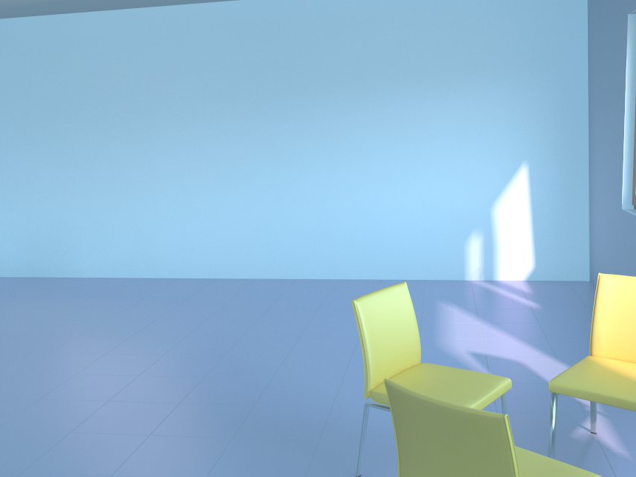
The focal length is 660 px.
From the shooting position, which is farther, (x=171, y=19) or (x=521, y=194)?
(x=171, y=19)

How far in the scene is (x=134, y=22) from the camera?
6.05m

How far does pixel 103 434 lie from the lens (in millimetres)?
3001

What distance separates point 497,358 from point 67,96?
4.66m

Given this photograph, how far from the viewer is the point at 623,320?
2.56 m

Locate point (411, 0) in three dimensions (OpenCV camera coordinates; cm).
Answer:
(79, -203, 558)

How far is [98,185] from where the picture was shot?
6.30m

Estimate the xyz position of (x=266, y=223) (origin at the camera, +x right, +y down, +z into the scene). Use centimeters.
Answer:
(-47, -14, 596)

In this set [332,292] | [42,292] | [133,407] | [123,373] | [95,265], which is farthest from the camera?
[95,265]

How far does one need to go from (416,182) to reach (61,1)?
3.38m

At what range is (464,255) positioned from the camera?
5588mm

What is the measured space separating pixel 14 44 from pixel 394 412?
19.7 feet

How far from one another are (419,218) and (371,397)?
338 cm

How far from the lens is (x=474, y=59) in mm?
5498

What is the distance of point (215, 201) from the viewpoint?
604 cm

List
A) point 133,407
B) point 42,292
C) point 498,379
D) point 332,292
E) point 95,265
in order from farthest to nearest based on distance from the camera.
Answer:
point 95,265 > point 42,292 > point 332,292 > point 133,407 > point 498,379

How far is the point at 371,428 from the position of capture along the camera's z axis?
9.57 feet

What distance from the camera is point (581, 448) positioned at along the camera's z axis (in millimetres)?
2639

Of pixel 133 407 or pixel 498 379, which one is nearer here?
pixel 498 379

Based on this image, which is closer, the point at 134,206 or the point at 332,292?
the point at 332,292

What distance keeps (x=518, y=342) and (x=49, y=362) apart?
2.86 m

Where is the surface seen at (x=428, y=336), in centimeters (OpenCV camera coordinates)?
(71, 62, 416)

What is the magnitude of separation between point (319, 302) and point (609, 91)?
2643mm
